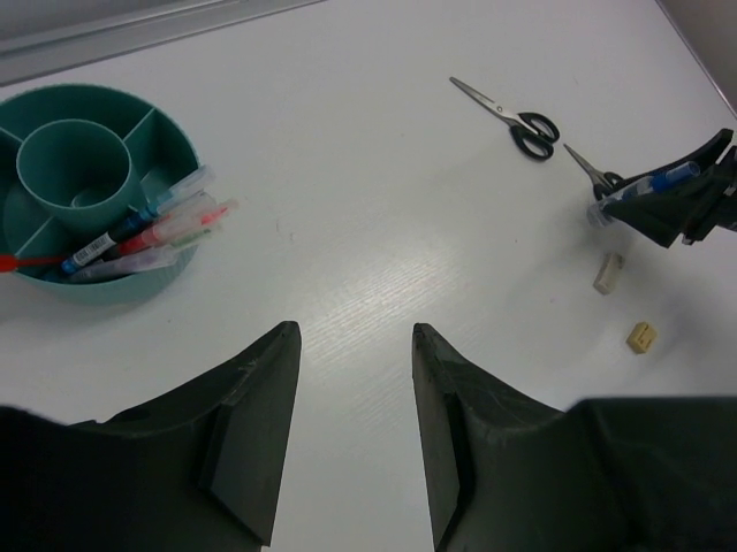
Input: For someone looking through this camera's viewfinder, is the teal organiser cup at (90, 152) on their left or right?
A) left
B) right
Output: A) left
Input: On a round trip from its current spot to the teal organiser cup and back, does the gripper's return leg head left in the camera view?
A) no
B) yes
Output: A) no
